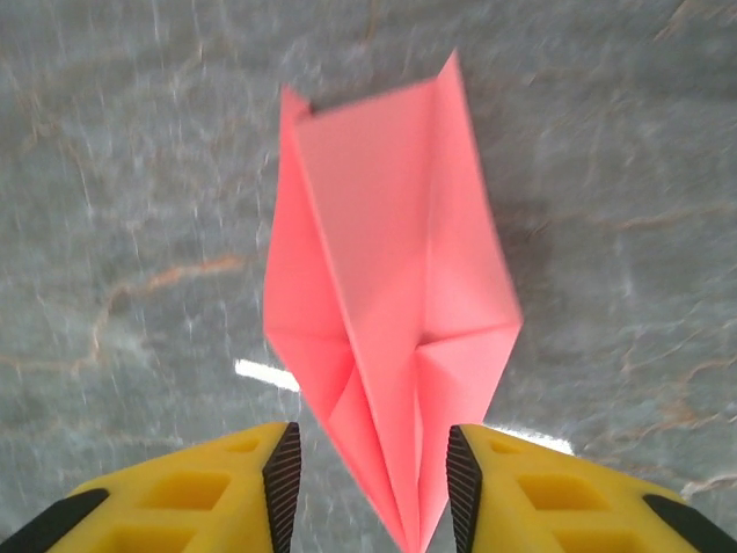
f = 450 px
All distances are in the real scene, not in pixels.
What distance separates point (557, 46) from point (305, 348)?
around 5.6 inches
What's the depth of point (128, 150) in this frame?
around 8.6 inches
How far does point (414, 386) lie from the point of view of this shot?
around 7.0 inches
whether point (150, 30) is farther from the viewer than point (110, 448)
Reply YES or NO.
NO
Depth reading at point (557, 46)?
around 6.3 inches
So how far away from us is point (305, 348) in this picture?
around 6.7 inches
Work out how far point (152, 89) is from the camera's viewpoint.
around 8.3 inches
